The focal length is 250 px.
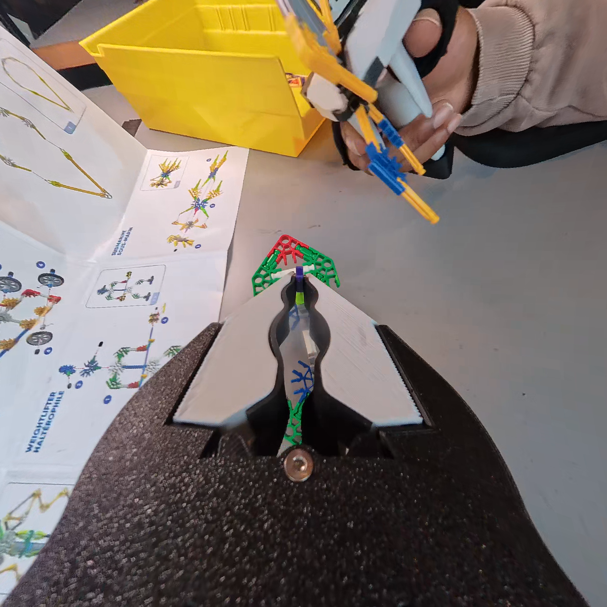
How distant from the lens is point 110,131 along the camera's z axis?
311 mm

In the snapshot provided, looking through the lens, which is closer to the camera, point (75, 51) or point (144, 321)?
point (144, 321)

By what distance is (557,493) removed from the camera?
14.6cm

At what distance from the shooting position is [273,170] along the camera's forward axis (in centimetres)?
31.3

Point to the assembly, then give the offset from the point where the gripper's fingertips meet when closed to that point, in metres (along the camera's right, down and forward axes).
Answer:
[387,164], offset (0.033, -0.039, -0.054)

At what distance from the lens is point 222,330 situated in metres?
0.094

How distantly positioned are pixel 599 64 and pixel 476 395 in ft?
0.975

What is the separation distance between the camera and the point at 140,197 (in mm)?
320

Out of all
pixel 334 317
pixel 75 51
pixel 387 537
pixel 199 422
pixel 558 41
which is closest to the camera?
pixel 387 537

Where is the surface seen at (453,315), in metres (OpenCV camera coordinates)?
(0.119, 0.010, 0.202)

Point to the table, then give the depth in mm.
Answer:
(476, 295), 207 mm

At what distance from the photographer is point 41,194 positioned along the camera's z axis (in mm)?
249

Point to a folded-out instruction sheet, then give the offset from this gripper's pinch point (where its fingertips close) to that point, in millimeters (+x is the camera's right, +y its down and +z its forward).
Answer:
[98, 262], offset (-221, -29, 122)

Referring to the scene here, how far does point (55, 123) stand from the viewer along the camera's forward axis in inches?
10.34

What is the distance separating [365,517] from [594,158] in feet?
1.310

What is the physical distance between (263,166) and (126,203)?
176mm

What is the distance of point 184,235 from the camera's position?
28.1cm

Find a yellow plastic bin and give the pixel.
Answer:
(203, 75)

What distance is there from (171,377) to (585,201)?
0.358 m

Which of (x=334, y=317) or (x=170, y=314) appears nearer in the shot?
(x=334, y=317)

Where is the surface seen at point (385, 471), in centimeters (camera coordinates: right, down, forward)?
(1.6, 3.4, 5.1)
